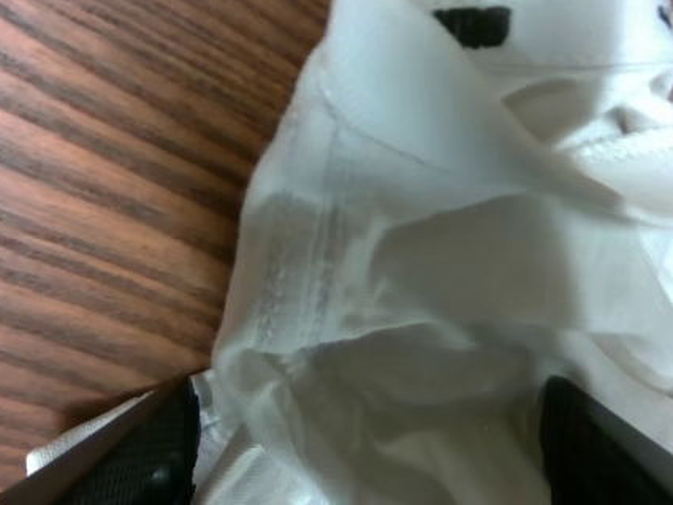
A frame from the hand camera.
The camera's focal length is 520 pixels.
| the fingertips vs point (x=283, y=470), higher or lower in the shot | higher |
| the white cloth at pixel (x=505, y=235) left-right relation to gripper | right |
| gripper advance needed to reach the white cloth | 0.4 in |
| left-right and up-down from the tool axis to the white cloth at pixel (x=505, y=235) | right by 0.9 in, up by 1.2 in |
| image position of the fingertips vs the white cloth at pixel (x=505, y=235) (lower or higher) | lower |
